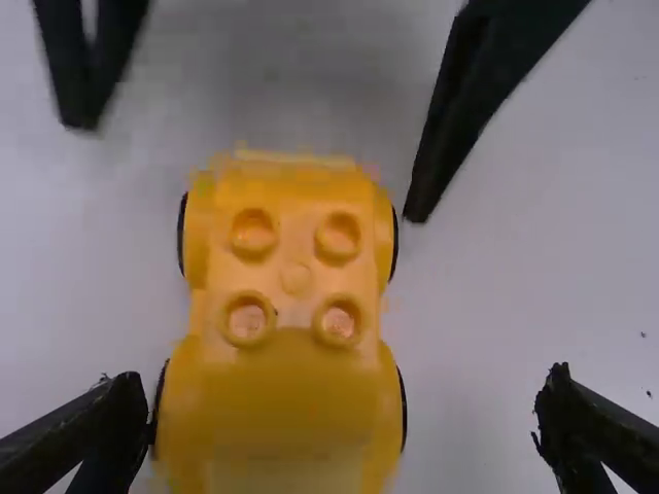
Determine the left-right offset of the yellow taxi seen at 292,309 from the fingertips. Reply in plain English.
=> 1.0 cm to the left to line up with the yellow taxi seen at 292,309.
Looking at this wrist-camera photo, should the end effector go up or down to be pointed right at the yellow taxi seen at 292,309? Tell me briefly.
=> Up, toward the yellow taxi seen at 292,309.
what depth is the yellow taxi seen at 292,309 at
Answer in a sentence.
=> I'd say 8.2 cm.
